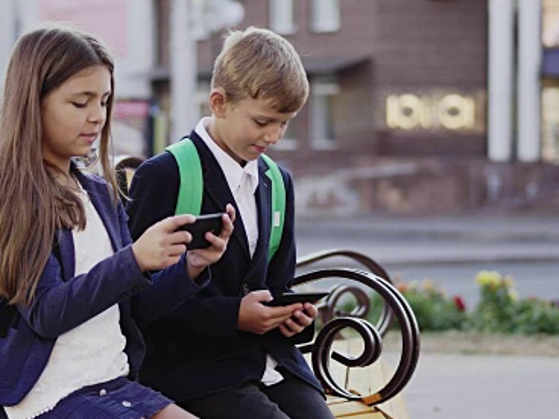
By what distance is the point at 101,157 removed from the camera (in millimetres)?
4461

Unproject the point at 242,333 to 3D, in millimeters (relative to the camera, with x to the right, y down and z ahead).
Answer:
(-103, 344, 4874)

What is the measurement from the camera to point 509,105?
44615 millimetres

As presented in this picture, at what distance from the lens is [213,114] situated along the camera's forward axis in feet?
16.2

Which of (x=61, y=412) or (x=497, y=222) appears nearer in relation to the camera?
(x=61, y=412)

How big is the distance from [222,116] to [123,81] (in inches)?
1813

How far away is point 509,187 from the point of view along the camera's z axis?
4252 centimetres

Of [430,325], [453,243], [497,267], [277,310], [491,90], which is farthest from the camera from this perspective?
[491,90]

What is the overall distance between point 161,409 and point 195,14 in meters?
41.4

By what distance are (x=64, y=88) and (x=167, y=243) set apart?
54 cm

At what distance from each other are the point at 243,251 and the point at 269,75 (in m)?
0.52

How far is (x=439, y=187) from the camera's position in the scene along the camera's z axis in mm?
42973

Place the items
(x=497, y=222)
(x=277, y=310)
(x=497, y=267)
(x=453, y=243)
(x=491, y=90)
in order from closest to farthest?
(x=277, y=310)
(x=497, y=267)
(x=453, y=243)
(x=497, y=222)
(x=491, y=90)

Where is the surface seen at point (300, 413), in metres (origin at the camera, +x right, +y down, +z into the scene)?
(0.06, 0.56, 4.80)

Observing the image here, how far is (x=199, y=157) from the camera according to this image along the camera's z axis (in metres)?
4.93

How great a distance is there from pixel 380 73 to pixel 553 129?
473 centimetres

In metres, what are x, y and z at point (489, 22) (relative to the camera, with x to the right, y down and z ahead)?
(5.38, -4.80, 44.92)

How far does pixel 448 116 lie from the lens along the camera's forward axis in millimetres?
45853

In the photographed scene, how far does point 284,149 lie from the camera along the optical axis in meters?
47.4

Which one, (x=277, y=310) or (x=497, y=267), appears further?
(x=497, y=267)

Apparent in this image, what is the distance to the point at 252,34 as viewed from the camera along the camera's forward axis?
4.84 meters

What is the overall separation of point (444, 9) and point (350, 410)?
41.6 metres

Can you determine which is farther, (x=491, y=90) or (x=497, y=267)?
(x=491, y=90)
